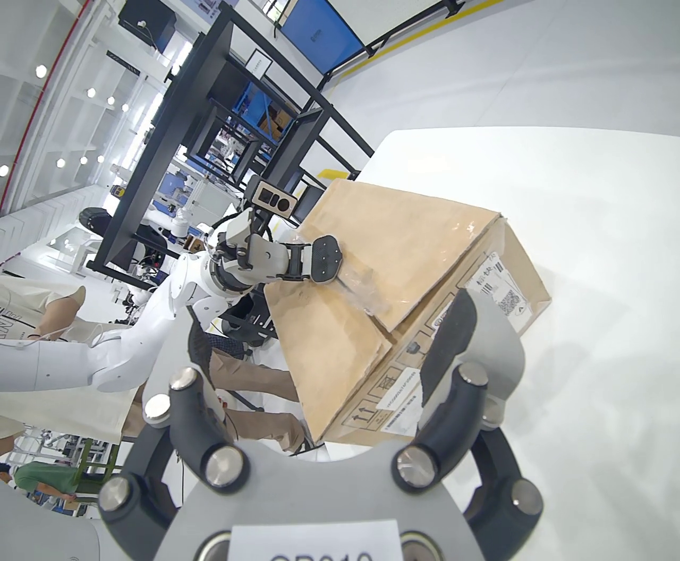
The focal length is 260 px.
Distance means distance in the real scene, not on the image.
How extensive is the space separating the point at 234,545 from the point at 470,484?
305 millimetres

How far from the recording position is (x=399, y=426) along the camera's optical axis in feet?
0.877

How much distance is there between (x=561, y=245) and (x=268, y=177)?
2.978ft

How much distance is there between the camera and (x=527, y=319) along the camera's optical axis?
265mm

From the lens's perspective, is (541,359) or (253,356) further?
(253,356)

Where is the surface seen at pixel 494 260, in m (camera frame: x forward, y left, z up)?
(0.203, -0.129, 0.015)

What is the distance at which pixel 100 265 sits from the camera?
2.257ft

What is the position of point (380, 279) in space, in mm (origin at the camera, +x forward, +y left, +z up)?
(248, -43, -1)

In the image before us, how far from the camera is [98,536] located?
0.344m

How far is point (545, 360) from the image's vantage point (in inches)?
9.86

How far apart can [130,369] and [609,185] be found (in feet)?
2.480

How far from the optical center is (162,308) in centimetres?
40.9

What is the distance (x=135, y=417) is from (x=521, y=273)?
3.262 ft

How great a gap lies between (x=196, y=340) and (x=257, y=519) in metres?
0.064

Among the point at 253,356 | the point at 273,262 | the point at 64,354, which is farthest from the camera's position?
the point at 253,356

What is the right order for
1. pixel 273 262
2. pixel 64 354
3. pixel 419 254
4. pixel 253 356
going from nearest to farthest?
1. pixel 419 254
2. pixel 273 262
3. pixel 64 354
4. pixel 253 356

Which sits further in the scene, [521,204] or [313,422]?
[521,204]

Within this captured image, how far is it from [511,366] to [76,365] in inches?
25.20

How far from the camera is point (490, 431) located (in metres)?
0.077

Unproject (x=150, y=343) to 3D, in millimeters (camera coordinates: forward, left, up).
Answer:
(429, 316, -110)

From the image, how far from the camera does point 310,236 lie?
402mm

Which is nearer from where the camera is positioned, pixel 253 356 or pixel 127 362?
pixel 127 362

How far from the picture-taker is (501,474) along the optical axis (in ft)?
0.224
